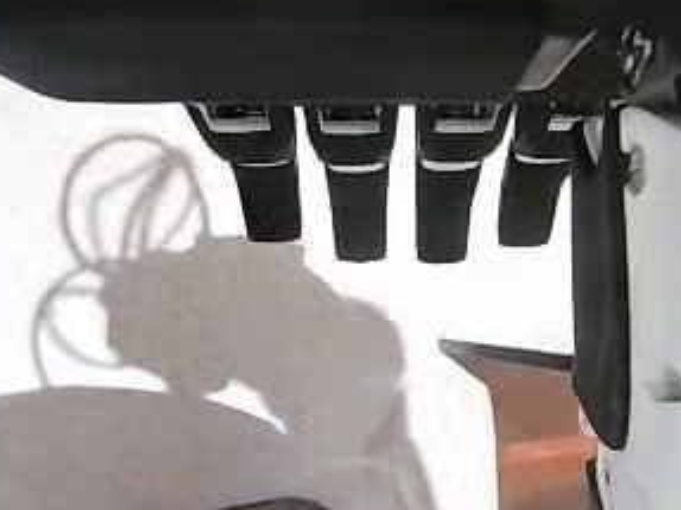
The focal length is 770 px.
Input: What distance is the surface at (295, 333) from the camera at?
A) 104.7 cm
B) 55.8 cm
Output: B)
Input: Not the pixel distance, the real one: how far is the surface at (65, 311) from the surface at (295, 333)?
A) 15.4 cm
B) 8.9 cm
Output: A)
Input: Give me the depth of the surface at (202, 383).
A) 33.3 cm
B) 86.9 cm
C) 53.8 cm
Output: C)
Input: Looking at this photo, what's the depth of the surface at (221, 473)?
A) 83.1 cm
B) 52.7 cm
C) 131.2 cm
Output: B)
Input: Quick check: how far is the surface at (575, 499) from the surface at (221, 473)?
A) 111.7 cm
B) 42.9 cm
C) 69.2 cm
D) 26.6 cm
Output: D)
